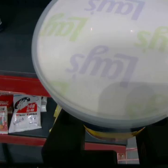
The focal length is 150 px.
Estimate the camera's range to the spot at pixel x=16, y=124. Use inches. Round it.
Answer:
27 in.
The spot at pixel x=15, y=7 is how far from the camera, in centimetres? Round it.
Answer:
51 cm.
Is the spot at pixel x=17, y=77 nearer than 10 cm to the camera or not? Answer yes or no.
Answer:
No.
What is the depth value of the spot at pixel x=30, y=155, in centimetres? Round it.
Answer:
101 cm.
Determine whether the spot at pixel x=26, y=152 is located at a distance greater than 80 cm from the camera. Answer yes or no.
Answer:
Yes.
